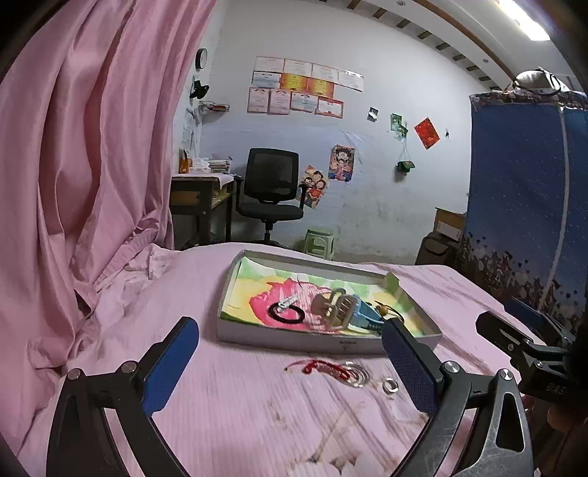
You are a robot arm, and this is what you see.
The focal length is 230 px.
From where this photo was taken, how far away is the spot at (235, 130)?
Roughly 1864 millimetres.
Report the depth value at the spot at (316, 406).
185 millimetres or so.
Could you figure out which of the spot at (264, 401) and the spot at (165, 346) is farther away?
The spot at (264, 401).
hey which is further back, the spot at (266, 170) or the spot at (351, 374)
The farther one is the spot at (266, 170).
